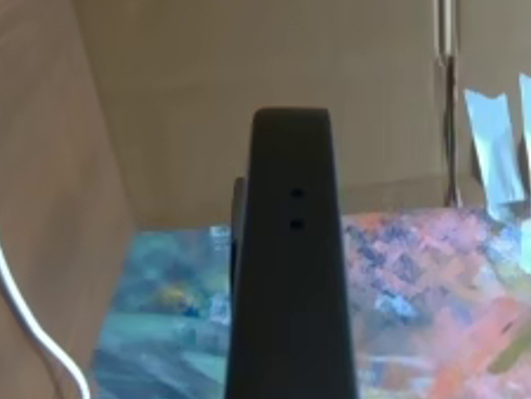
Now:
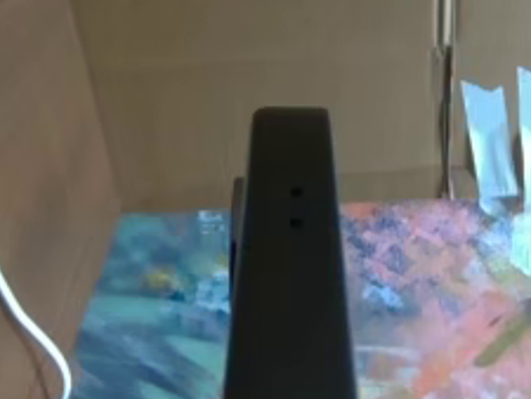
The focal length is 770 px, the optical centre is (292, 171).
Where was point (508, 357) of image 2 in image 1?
[522, 363]
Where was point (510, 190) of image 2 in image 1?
[517, 195]
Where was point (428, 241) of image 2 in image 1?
[437, 250]
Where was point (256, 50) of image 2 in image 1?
[261, 67]
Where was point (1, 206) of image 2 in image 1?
[17, 226]
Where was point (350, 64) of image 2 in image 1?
[354, 77]
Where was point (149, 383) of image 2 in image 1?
out of view
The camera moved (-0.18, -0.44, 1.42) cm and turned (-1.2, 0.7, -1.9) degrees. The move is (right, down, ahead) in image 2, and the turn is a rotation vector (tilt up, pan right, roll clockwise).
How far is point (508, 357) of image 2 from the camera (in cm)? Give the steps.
In image 1: (522, 363)
Lens distortion: small
Without the rotation = (522, 363) rotated by (1.2, -0.7, 1.9) degrees = (504, 353)
Disparity in x = 504 − 508 = -4 px, too small to triangulate
Depth ≈ 121.7 cm
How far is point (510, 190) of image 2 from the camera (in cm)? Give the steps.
In image 1: (517, 195)
Lens distortion: small
Without the rotation = (517, 195) rotated by (1.2, -0.7, 1.9) degrees = (506, 186)
Disparity in x = 506 − 510 = -4 px, too small to triangulate
Depth ≈ 104.1 cm
